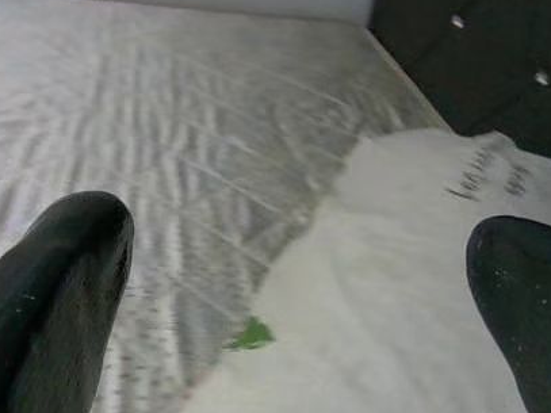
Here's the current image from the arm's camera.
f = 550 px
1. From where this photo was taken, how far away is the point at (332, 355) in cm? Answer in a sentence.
The camera is 38.4 cm from the point at (332, 355).
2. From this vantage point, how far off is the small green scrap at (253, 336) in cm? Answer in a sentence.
It's about 42.3 cm away.
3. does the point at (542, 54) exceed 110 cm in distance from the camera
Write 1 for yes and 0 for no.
0
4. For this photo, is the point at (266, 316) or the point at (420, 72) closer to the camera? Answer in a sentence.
The point at (266, 316) is nearer.
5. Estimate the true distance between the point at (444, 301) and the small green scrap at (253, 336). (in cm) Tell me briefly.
Around 14.6 cm, point to point.
